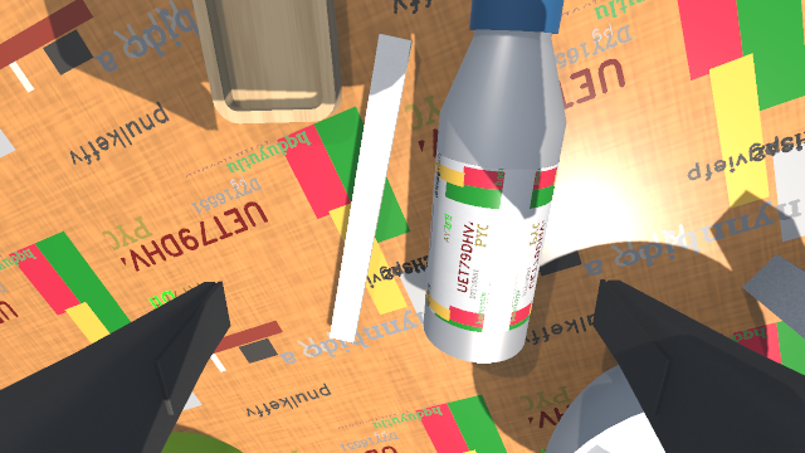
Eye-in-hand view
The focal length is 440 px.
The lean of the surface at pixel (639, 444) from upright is 90°.
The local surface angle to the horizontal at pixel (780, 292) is 90°.
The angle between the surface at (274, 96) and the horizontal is 0°.
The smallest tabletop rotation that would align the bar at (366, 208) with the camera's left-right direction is 79°.
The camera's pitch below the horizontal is 66°.
